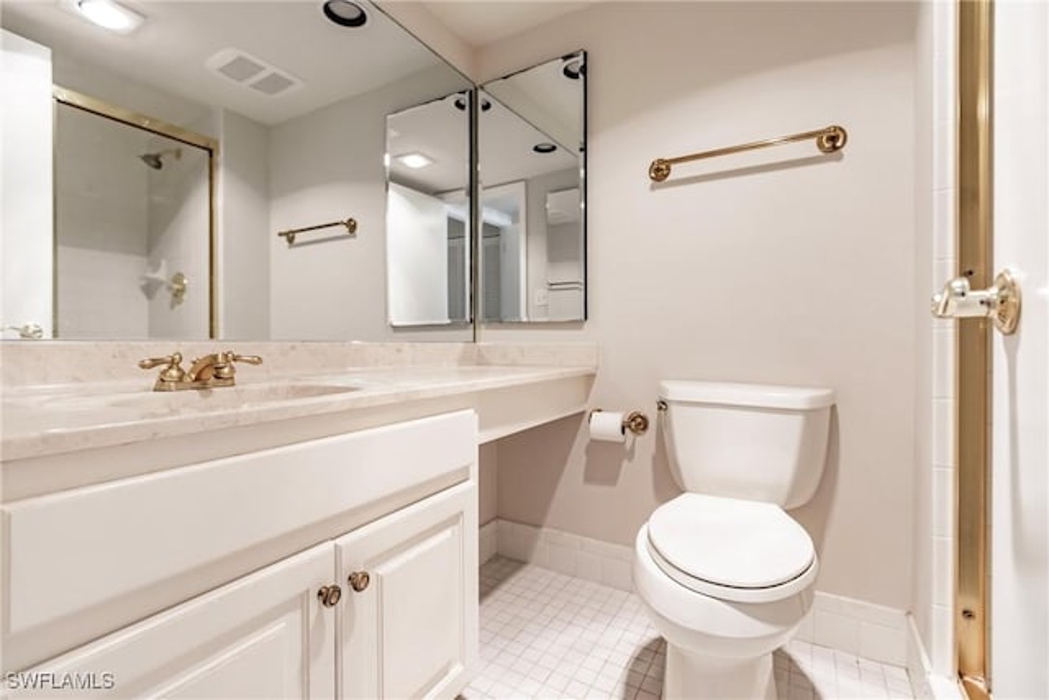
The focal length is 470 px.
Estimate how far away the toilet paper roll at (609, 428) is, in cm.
162.0
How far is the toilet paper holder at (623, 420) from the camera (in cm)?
165.0
